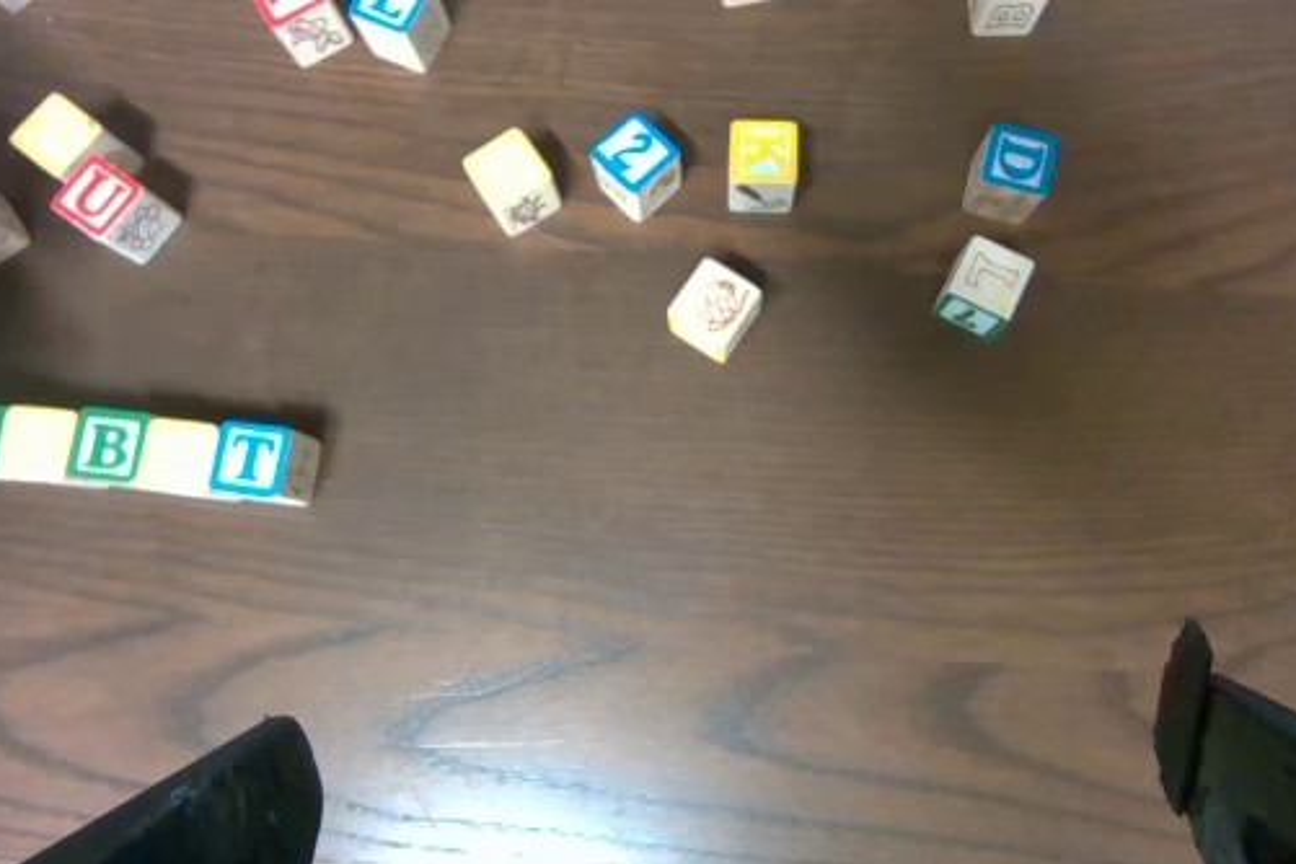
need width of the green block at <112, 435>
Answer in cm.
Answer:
Around 2.9 cm, I'd say.
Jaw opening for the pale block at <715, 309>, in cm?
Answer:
Best guess: 3.3 cm.
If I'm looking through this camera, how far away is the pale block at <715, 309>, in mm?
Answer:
Somewhere near 362 mm.
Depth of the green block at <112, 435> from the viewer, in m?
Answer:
That's 0.348 m.
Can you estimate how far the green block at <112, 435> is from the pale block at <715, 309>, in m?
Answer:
~0.258 m
